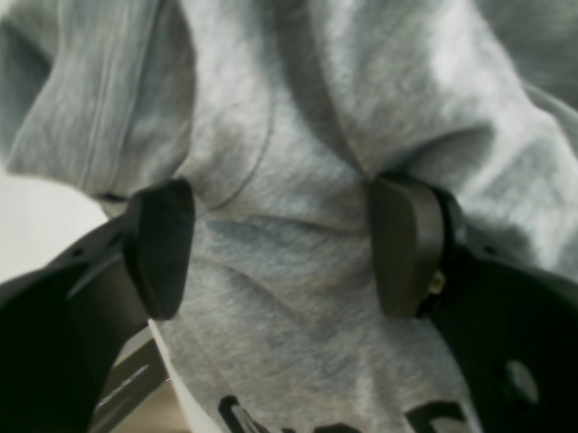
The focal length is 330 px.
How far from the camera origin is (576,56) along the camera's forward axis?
9.1 centimetres

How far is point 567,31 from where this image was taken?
91 millimetres

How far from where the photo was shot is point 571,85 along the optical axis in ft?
0.304

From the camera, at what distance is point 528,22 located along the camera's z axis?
92 millimetres

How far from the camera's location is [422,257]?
0.074m
